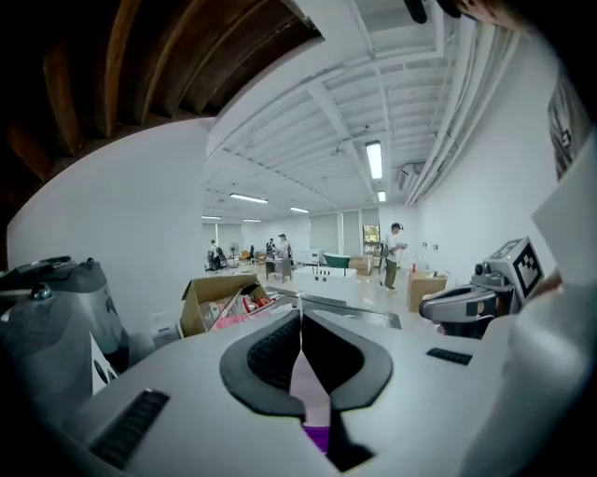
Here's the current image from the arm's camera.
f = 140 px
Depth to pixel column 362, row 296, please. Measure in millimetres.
2967 millimetres
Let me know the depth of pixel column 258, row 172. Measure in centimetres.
252.8 centimetres
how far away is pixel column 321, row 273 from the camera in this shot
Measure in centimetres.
319.1 centimetres
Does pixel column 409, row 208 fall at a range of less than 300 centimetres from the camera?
no
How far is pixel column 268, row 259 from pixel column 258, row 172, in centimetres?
286.5 centimetres
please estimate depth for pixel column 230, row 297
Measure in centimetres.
90.4 centimetres
